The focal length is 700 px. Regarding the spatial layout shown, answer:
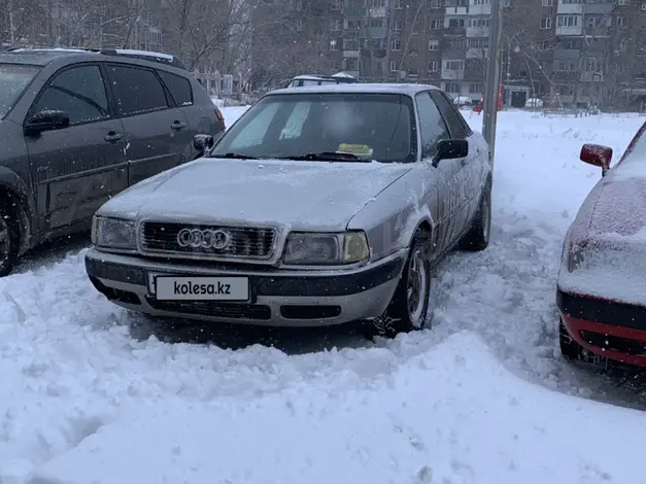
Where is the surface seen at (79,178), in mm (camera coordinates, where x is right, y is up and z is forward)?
(-1899, 495, 5452)

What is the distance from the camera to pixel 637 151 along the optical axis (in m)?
4.57

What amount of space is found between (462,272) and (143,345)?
2.75m

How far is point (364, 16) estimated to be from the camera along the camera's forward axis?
5792 cm

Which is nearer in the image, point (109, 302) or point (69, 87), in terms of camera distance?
point (109, 302)

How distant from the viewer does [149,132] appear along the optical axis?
6.26 m

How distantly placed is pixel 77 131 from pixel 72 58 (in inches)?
27.4

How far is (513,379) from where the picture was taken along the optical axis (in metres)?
3.21

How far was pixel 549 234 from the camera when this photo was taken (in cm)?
654

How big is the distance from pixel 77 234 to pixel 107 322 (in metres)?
2.31

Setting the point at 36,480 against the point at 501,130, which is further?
the point at 501,130

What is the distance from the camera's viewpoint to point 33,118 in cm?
507

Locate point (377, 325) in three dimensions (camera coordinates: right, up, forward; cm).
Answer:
(30, -46, 386)

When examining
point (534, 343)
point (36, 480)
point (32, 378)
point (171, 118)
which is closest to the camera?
point (36, 480)

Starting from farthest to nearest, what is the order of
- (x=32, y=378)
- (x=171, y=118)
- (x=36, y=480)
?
(x=171, y=118) → (x=32, y=378) → (x=36, y=480)

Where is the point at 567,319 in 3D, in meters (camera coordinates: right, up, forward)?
(1.13, -0.36, 3.25)

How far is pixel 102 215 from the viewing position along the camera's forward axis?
3833 mm

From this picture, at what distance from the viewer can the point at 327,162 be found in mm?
4411

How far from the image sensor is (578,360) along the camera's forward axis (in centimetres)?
370

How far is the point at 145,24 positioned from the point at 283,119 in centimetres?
4392

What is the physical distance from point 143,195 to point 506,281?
269 cm

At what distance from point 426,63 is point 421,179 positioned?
229 ft
